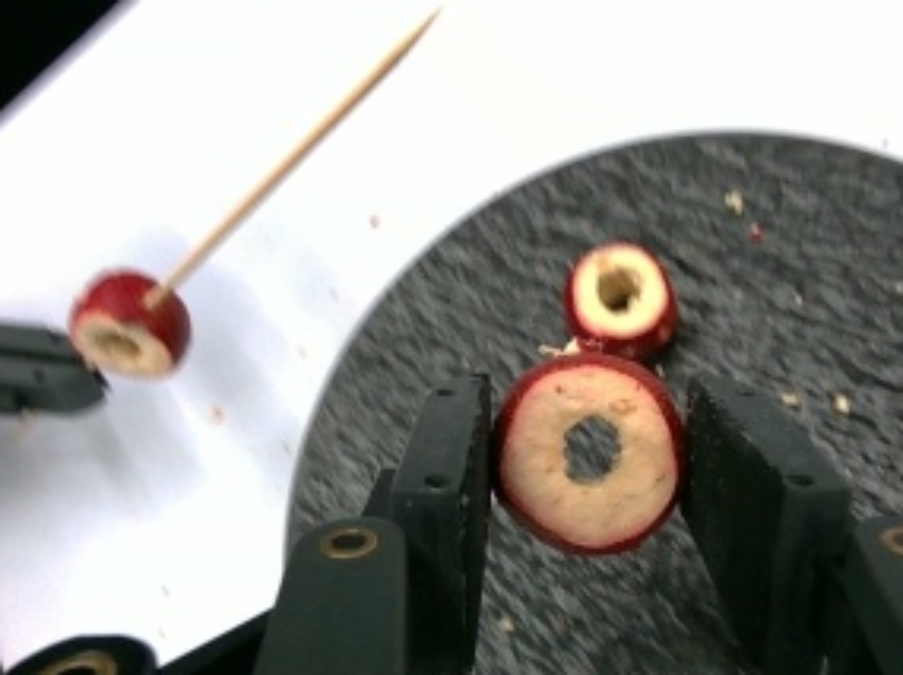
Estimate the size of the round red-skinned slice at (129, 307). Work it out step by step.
Physical size ≈ 2.9 cm
Edges: (129, 270), (129, 375)
Apparent size = 375 − 270 = 105 px
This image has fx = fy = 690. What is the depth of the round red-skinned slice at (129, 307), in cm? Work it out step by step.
Distance = focal length × physical size ÷ apparent size = 690 × 2.9 ÷ 105 = 19.1 cm
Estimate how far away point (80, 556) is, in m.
0.25
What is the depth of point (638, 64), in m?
0.24
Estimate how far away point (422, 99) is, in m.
0.27
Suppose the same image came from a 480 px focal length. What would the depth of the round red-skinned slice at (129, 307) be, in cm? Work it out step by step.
Distance = focal length × physical size ÷ apparent size = 480 × 2.9 ÷ 105 = 13.3 cm
